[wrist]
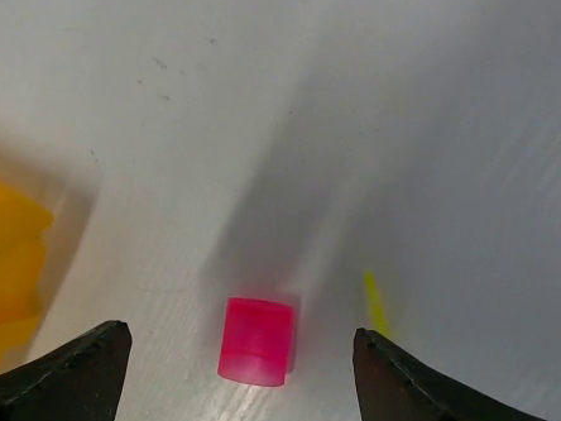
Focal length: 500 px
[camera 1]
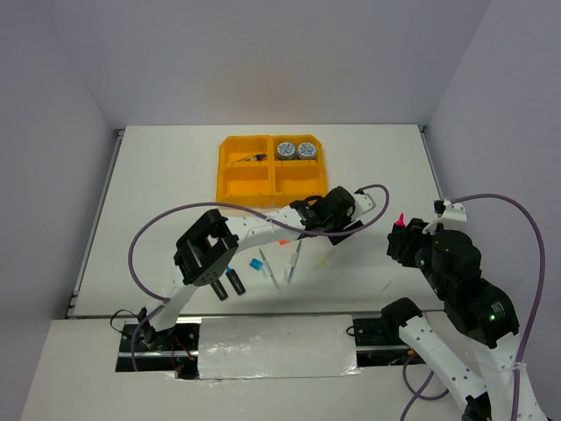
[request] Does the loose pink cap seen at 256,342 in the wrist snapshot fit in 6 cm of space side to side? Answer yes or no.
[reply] yes
